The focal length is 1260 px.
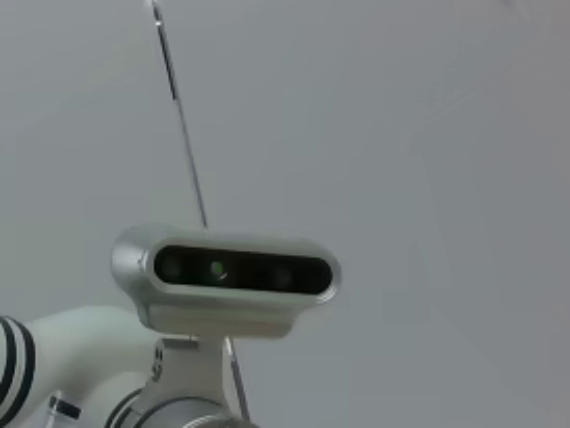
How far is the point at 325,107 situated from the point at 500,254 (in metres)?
0.163

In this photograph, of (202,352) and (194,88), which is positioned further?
(194,88)

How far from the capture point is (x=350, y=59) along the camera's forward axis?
89.3 cm

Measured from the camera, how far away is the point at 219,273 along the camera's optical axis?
554 millimetres

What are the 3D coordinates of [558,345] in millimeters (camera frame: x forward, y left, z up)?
(918, -193, -94)

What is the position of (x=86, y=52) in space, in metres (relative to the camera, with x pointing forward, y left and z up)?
(0.866, 0.137, 0.112)

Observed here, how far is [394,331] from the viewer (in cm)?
90.1

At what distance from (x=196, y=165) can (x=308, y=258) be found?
0.330 metres

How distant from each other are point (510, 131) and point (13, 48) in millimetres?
352

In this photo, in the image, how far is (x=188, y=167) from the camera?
877 mm

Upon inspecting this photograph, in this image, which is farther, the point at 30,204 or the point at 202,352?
the point at 30,204

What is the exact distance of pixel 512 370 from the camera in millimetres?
913

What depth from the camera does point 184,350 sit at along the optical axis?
0.573 metres

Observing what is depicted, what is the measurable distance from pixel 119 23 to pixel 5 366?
1.185 feet

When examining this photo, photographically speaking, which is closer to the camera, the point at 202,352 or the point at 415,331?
the point at 202,352

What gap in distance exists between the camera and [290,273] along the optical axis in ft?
1.844

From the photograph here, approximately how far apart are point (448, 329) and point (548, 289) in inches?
3.00

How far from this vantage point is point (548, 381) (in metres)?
0.917

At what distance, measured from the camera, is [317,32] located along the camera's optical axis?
889 millimetres

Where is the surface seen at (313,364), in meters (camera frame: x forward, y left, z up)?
(0.892, -0.020, -0.107)

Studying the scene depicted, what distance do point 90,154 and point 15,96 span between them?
65mm
